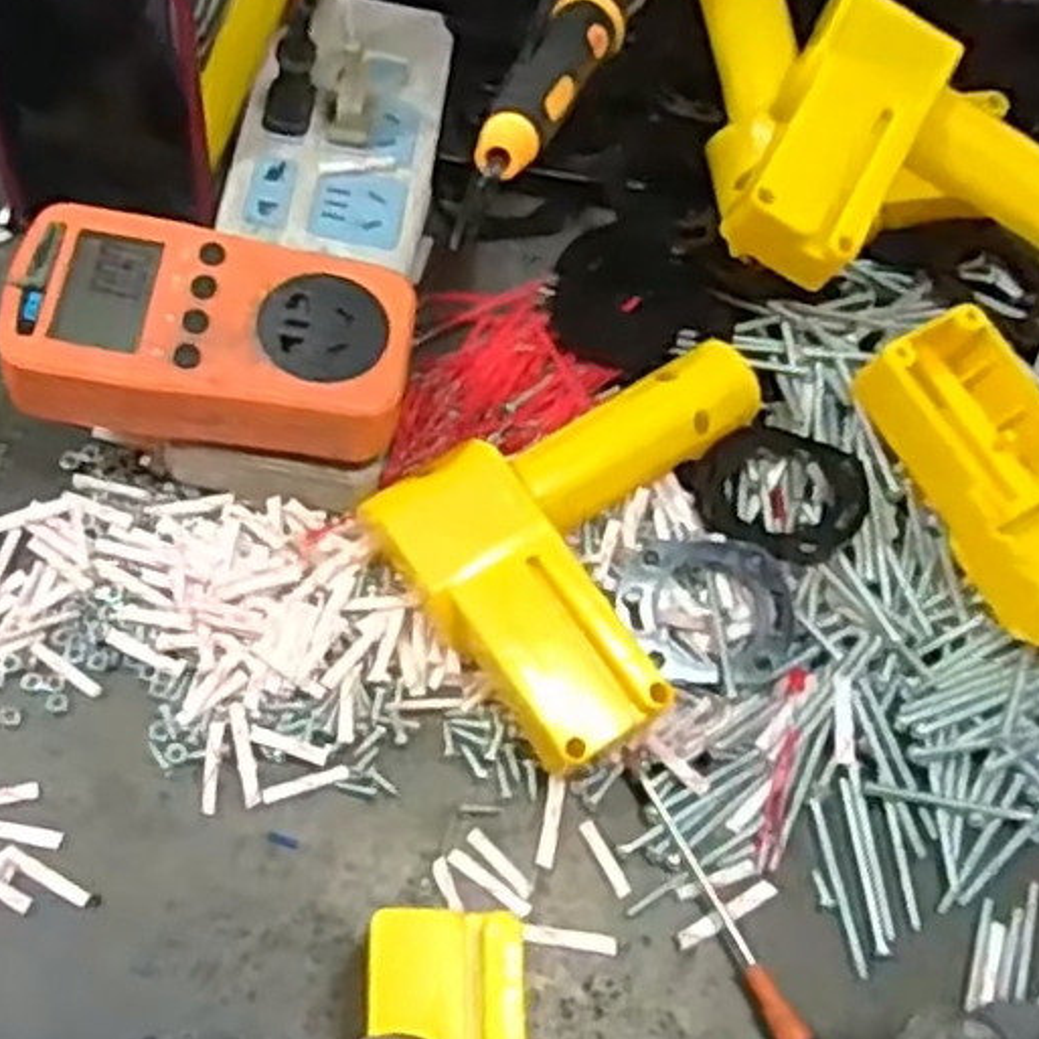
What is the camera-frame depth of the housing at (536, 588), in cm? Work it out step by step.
Edges: (387, 565), (753, 369)
Physical size across the view: about 14.1 cm
Size in pixels = sqrt((753 - 387)^2 + (565 - 369)^2) = 415 px
Focal length: about 1190 px
Depth = focal length * physical size / size in pixels = 1190 * 14.1 / 415 = 40.4 cm
